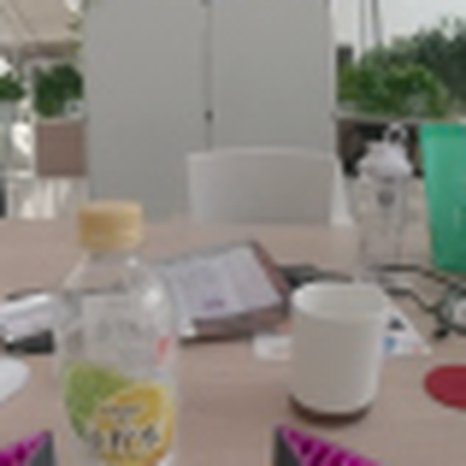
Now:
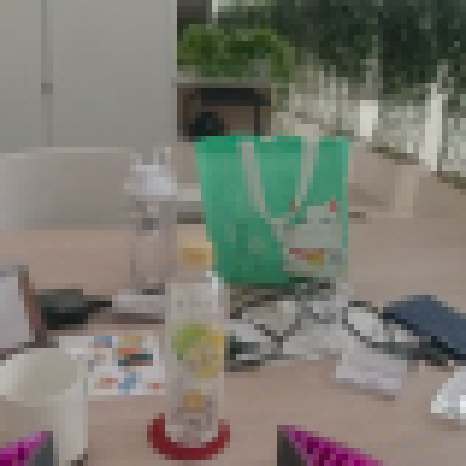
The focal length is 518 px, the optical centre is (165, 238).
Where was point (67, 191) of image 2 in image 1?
[266, 191]
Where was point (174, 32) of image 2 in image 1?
[333, 65]
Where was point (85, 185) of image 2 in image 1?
[284, 186]
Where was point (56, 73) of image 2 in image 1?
[217, 103]
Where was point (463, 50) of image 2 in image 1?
out of view
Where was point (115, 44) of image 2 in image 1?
[276, 76]
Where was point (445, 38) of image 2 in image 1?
out of view
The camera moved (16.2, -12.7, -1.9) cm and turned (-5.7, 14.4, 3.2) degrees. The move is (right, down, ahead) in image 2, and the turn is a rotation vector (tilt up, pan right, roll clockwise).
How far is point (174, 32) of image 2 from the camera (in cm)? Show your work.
Match in image 1: (333, 65)
Lens distortion: too large to triangulate
Depth: about 299.6 cm
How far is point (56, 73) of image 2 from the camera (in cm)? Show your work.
Match in image 1: (217, 103)
Lens distortion: too large to triangulate
Depth: about 300.0 cm
